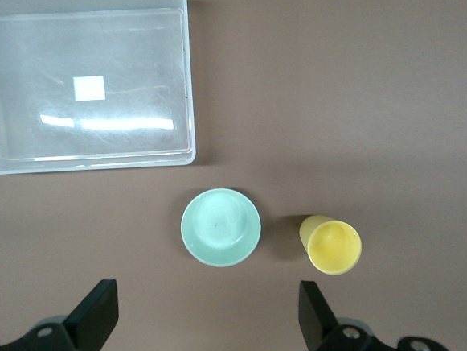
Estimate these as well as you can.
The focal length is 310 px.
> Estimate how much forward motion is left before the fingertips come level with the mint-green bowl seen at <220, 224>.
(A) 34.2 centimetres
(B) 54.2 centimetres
A
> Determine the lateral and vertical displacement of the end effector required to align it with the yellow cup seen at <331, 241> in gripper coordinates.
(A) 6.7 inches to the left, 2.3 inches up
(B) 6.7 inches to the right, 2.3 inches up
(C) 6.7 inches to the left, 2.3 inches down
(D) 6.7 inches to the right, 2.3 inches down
D
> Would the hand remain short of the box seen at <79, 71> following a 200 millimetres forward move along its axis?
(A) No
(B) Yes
B
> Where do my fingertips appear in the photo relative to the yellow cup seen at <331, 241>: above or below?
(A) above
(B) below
B
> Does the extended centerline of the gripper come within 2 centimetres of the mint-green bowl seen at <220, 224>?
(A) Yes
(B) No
B
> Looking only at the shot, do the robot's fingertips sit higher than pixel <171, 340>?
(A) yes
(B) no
A
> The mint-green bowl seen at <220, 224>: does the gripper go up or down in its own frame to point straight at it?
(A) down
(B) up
A
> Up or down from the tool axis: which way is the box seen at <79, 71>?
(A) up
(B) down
A
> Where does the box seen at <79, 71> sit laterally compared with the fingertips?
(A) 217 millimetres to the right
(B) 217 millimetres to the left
B
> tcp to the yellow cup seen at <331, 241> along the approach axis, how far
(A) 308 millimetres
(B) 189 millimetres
A
